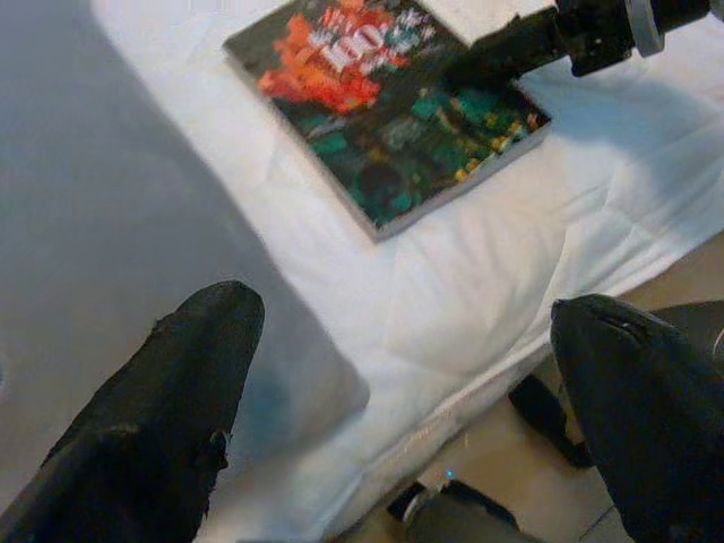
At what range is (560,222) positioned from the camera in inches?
13.10

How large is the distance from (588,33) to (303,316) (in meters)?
0.234

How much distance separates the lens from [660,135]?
35.7cm

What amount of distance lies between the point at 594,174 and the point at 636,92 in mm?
82

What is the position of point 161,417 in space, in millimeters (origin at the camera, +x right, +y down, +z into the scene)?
(-27, 19, 62)

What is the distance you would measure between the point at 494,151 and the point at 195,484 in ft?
0.974

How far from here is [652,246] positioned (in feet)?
1.147

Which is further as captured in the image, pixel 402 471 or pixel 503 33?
pixel 402 471

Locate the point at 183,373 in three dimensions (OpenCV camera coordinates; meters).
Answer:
(-0.027, 0.014, 0.067)

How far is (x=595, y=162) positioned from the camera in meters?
0.343

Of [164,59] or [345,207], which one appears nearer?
[345,207]

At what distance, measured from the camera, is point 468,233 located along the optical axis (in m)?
0.316

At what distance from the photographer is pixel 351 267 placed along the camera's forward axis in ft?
0.981

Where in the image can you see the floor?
[544, 454]

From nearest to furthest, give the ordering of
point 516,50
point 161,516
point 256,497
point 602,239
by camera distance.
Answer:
1. point 161,516
2. point 256,497
3. point 516,50
4. point 602,239

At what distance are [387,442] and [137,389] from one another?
0.847 ft

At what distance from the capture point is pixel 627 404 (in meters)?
0.074

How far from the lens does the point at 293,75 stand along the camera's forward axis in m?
0.345
